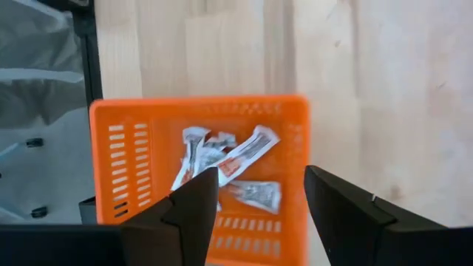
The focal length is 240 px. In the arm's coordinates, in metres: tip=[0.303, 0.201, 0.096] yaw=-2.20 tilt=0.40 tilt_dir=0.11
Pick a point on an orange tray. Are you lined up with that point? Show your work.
Orange tray: at (137, 125)
Spot straight below the gripper: (280, 149)
Offset right in the picture ≈ -0.122 m
Offset up in the picture ≈ 0.019 m
Picture right, in the arm's axes = (cos(yaw), sin(yaw)) = (cos(-2.20), sin(-2.20)) = (-0.589, -0.808)
Picture up, in the arm's axes = (-sin(yaw), cos(yaw)) = (0.808, -0.589)
Move = offset right * picture right + offset up * picture up = -0.122 * (-0.589, -0.808) + 0.019 * (0.808, -0.589) = (0.087, 0.087) m
New position = tip + move = (0.303, 0.201) + (0.087, 0.087) = (0.390, 0.288) m
Length of the move = sqrt(0.087^2 + 0.087^2) = 0.123 m
Lined up (within 0.02 m)? 0.123 >= 0.02, so no
